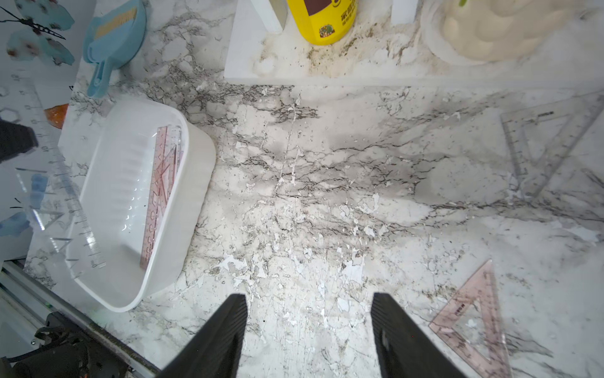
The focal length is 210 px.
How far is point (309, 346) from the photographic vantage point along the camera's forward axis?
24.5 cm

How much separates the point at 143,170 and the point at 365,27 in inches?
14.92

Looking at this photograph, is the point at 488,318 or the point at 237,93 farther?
the point at 237,93

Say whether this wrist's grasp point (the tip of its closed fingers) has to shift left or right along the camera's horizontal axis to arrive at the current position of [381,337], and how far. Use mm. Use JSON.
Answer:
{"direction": "right", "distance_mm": 31}

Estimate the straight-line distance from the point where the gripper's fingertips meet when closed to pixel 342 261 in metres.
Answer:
0.158

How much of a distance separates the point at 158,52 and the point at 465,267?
539mm

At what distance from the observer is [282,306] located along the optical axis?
0.259 metres

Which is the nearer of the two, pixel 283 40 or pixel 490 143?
pixel 490 143

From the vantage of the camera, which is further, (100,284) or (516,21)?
(100,284)

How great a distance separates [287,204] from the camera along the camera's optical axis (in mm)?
272

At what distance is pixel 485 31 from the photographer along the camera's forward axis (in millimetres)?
177

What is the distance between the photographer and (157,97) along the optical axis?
365mm

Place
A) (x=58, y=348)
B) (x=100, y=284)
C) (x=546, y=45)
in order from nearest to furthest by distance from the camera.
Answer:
(x=546, y=45)
(x=100, y=284)
(x=58, y=348)

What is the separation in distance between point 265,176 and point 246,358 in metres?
0.217

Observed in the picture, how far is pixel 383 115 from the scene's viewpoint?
0.247m

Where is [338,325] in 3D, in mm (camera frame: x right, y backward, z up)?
(39, -238, -145)

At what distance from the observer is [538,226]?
194 millimetres

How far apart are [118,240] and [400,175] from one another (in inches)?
16.61

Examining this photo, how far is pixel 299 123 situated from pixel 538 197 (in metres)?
0.254

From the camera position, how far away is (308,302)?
25.1 centimetres

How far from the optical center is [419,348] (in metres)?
0.063

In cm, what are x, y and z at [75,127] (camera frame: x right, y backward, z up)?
(-45.0, -41.6, 11.1)

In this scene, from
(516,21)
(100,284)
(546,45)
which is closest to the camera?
(516,21)

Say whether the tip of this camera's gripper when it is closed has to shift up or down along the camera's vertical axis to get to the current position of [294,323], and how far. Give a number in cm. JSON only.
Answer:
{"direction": "down", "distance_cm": 10.0}

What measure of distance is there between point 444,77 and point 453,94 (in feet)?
0.070

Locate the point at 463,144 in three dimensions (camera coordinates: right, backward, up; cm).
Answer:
(16.6, -21.9, 4.1)

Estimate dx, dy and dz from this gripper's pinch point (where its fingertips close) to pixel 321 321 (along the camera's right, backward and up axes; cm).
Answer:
(2.0, -14.9, -9.3)
